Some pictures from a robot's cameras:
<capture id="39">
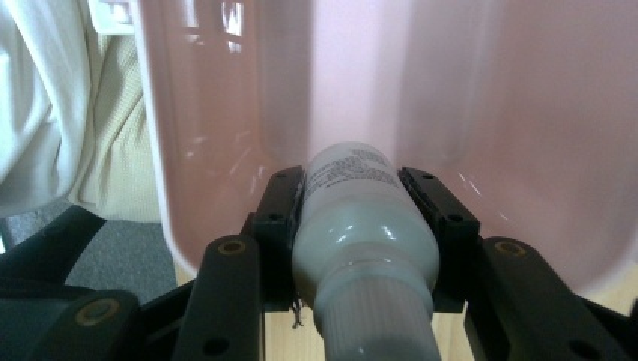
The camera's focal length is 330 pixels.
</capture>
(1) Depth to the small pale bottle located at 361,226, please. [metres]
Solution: 0.068 metres.
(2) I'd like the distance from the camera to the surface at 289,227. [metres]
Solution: 0.076 metres.
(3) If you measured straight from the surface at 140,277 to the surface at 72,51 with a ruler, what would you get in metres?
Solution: 1.001 metres.
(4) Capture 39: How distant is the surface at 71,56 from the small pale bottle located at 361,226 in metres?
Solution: 0.250 metres.
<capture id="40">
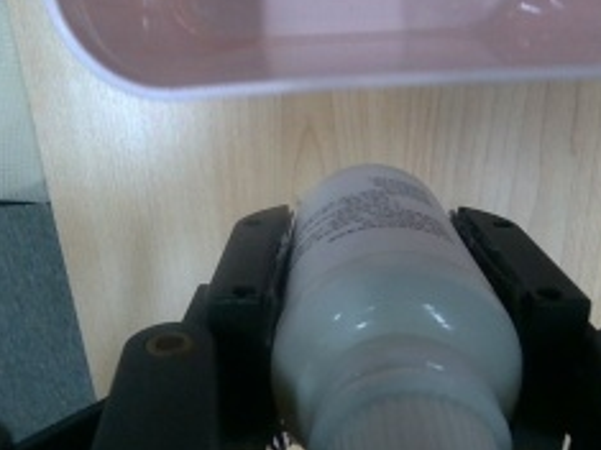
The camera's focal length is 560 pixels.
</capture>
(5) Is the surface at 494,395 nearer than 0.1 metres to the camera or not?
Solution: Yes.
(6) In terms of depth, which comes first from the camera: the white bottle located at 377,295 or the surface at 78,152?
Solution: The white bottle located at 377,295.
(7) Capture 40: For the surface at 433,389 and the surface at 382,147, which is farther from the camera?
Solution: The surface at 382,147.
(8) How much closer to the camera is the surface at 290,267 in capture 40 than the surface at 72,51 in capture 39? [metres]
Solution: 0.131 metres.
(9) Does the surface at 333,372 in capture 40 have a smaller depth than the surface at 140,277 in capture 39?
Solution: Yes.
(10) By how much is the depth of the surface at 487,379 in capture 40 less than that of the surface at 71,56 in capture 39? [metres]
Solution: 0.151 metres.
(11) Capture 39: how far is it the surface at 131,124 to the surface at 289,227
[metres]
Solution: 0.240 metres.
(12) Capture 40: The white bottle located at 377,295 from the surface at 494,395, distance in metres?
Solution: 0.019 metres.
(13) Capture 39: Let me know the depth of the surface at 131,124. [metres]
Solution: 0.261 metres.
